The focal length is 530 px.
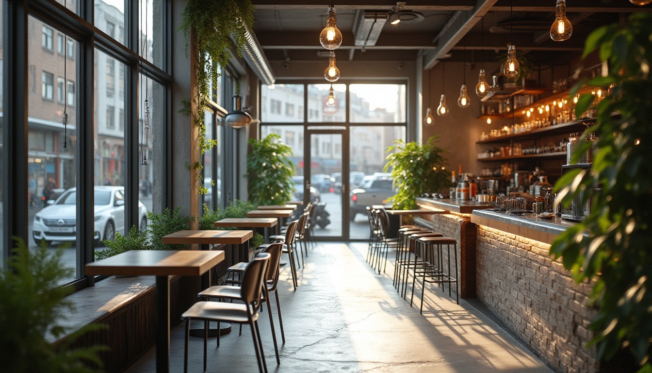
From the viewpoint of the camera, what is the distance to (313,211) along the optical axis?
400 inches

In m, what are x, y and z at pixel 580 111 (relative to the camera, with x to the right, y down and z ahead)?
(0.91, -0.27, 1.89)

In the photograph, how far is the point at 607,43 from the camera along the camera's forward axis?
1.78 meters

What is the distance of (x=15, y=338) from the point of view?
6.06ft

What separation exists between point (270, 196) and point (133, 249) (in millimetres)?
5678

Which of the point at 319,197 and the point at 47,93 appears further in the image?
the point at 319,197

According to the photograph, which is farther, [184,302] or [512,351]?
[184,302]

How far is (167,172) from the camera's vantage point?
596 centimetres

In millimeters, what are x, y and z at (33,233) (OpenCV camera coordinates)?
(-1862, 298, 3383)

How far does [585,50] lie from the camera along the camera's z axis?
186 cm

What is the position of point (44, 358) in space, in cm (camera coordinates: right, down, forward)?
(-102, 62, 193)

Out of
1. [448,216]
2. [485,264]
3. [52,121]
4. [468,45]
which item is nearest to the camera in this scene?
[52,121]

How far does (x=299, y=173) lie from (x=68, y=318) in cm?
865

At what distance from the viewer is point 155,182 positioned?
5.87 m

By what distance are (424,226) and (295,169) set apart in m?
3.58

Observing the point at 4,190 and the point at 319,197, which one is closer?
the point at 4,190

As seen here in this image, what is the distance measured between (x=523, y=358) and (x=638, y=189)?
255 centimetres

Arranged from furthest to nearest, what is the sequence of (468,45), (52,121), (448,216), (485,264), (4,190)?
1. (468,45)
2. (448,216)
3. (485,264)
4. (52,121)
5. (4,190)

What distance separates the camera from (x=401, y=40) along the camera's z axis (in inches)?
373

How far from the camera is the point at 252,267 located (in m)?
3.07

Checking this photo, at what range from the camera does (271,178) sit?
10.3 meters

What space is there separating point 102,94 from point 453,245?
4.07m

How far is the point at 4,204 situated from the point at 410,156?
7.56 meters
